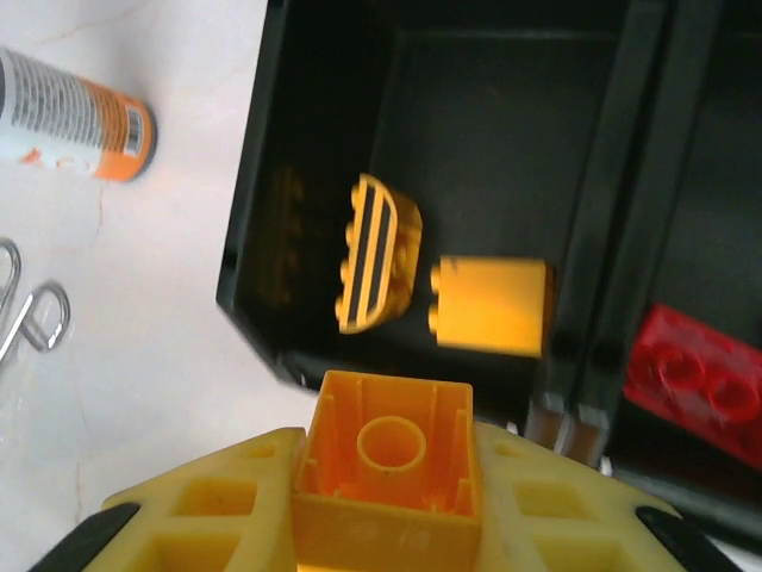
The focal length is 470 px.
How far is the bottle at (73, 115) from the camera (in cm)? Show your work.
Actual size ≈ 4.9 cm
Opposite edges: (63, 167), (81, 78)
Size in pixels = √((81 − 63)² + (167 − 78)²) = 91 px
Distance = focal length × actual size ÷ size in pixels = 470 × 4.9 ÷ 91 = 25.3 cm
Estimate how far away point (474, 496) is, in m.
0.07
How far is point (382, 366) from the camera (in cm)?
19.6
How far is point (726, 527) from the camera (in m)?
0.14
